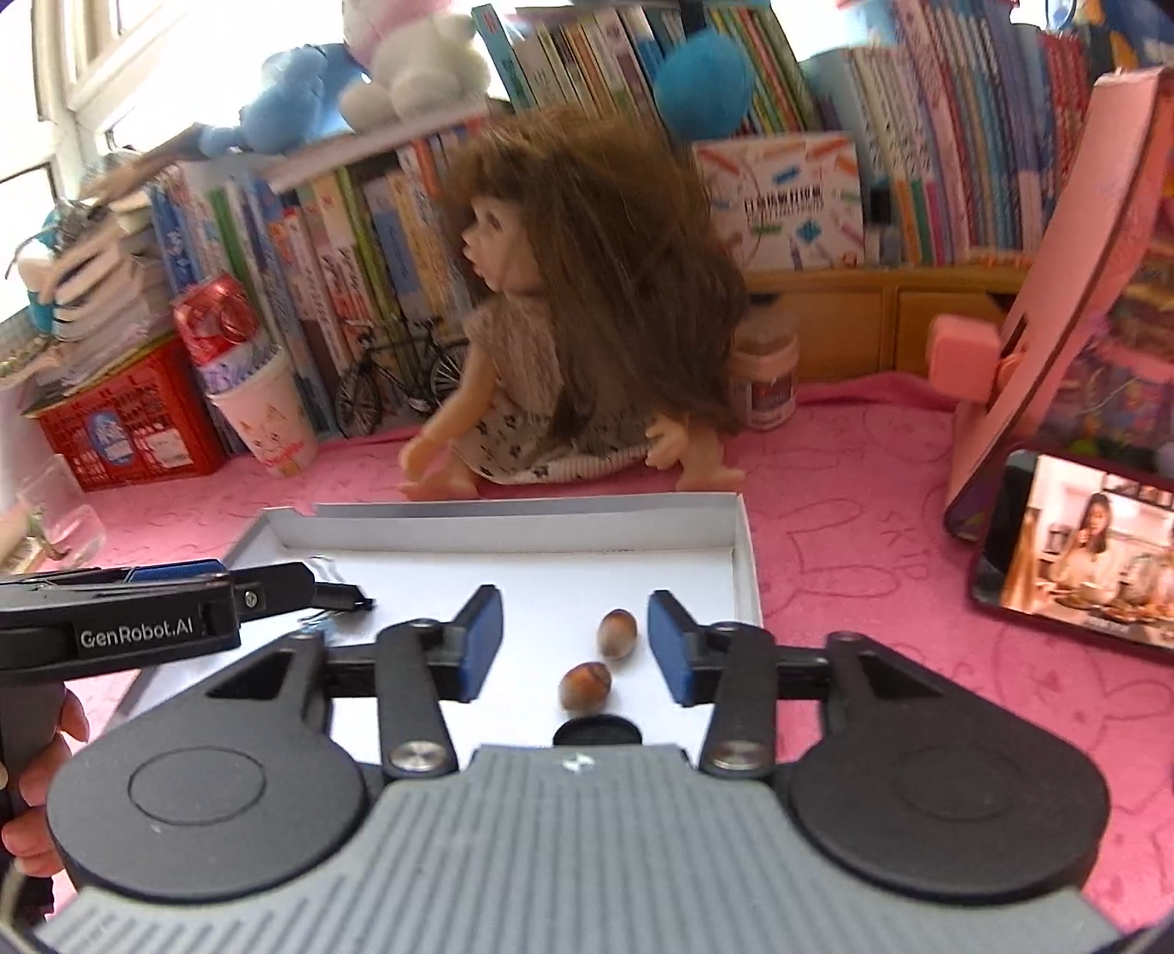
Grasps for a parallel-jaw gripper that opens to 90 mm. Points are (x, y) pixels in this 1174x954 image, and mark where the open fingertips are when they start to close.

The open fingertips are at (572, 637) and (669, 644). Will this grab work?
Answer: Yes

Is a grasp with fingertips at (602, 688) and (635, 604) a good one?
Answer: No

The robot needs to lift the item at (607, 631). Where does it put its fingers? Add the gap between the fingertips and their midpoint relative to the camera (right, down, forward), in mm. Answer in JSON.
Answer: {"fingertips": [[577, 644], [662, 642]], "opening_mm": 37, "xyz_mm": [17, 77, 232]}

